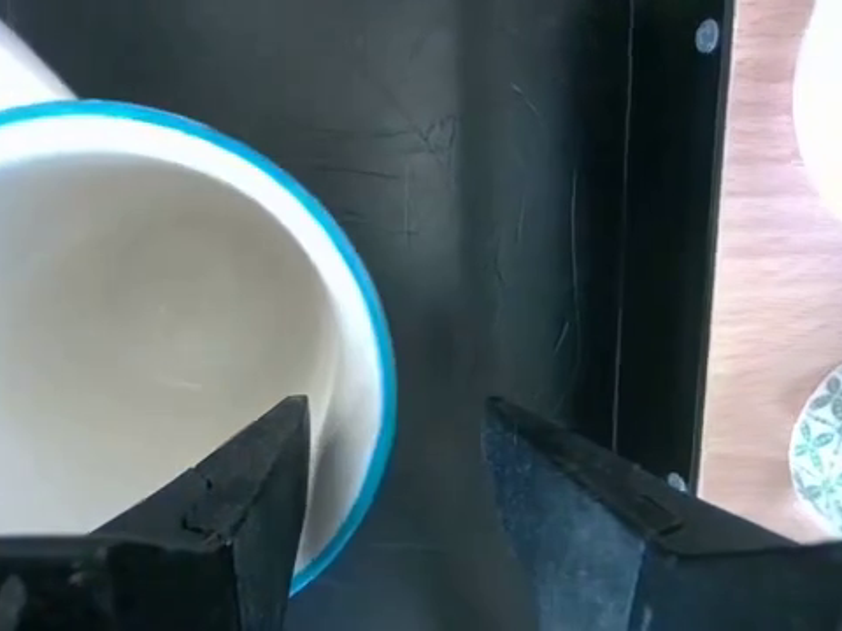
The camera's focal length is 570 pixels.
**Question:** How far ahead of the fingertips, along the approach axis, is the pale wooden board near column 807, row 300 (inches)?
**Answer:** 2.2 inches

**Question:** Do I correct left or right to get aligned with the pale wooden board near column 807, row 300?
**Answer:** right

